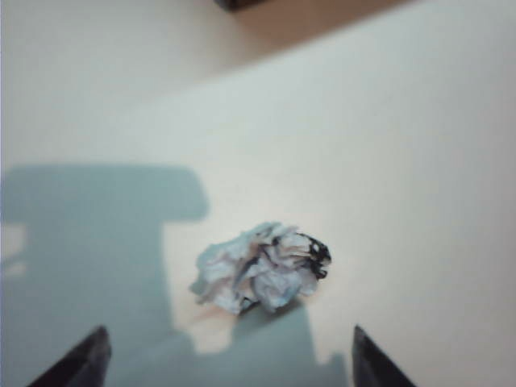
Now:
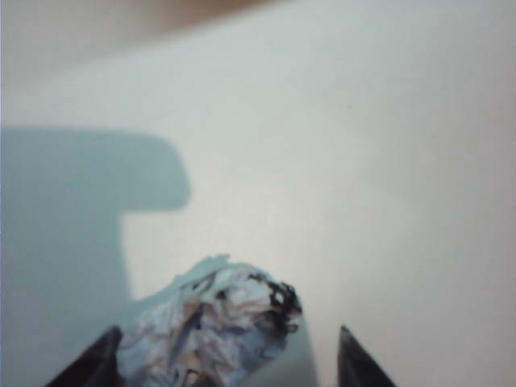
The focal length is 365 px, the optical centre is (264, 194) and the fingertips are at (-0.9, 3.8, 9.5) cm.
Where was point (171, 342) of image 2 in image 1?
[237, 269]
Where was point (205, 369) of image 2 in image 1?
[259, 292]
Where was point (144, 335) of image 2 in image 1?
[221, 260]
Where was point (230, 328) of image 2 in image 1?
[278, 267]
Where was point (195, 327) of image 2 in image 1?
[254, 263]
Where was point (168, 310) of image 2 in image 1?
[238, 247]
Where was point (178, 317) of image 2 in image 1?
[246, 250]
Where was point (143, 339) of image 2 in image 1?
[220, 263]
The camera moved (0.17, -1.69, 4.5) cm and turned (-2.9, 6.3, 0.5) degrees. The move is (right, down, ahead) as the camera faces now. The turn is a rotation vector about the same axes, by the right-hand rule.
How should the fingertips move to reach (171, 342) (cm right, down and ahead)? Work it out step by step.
In image 1: (237, 269)
Lens distortion: small
Corrected for the turn = (237, 269) rotated by (2.9, -6.3, -0.5) degrees = (197, 251)
Shift in y = 251 − 342 = -91 px
Pixels from centre = 251 − 194 = 57 px
Depth = (focal length × move down − pixels from centre × move ahead) / shift = (365 × (-1.69) − 57 × 4.5) / (-91) = (-616.85 − 256.5) / (-91) = -873.35 / (-91) = 9.6 cm
Right of the camera = (x − centre x) × depth / focal length = (171 − 264) × 9.6 / 365 = -2.4 cm
Down from the camera = (y − centre y) × depth / focal length = (342 − 194) × 9.6 / 365 = 3.9 cm
Offset = (right, down, depth) − fingertips = (-2.4, 3.9, 9.6) − (-0.9, 3.8, 9.5) = (-1.5, 0.1, 0.1) cm
If I closed now, would that point be between the fingertips? yes
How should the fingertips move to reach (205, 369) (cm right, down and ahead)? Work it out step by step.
In image 1: (259, 292)
Lens distortion: small
Corrected for the turn = (259, 292) rotated by (2.9, -6.3, -0.5) degrees = (220, 273)
Shift in y = 273 − 369 = -96 px
Pixels from centre = 273 − 194 = 79 px
Depth = (focal length × move down − pixels from centre × move ahead) / shift = (365 × (-1.69) − 79 × 4.5) / (-96) = (-616.85 − 355.5) / (-96) = -972.35 / (-96) = 10.1 cm
Right of the camera = (x − centre x) × depth / focal length = (205 − 264) × 10.1 / 365 = -1.6 cm
Down from the camera = (y − centre y) × depth / focal length = (369 − 194) × 10.1 / 365 = 4.8 cm
Offset = (right, down, depth) − fingertips = (-1.6, 4.8, 10.1) − (-0.9, 3.8, 9.5) = (-0.7, 1.0, 0.6) cm
If I closed now, would that point be between the fingertips? maybe
